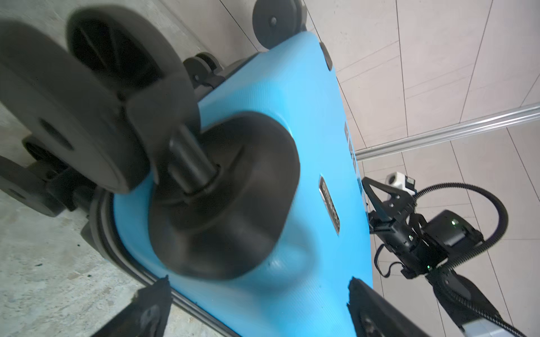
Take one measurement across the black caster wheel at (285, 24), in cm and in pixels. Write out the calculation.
Actual size ≈ 6.9 cm
Edge pixels: (252, 24), (305, 24)
Size in the image = 305 - 252 = 53 px
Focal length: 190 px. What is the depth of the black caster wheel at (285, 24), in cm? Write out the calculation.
Depth = focal length × actual size / size in the image = 190 × 6.9 / 53 = 24.7 cm
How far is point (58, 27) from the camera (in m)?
0.21
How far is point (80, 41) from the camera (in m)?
0.08
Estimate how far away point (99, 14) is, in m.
0.07
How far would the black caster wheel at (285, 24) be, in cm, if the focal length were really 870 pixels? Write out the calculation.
Depth = focal length × actual size / size in the image = 870 × 6.9 / 53 = 113.3 cm
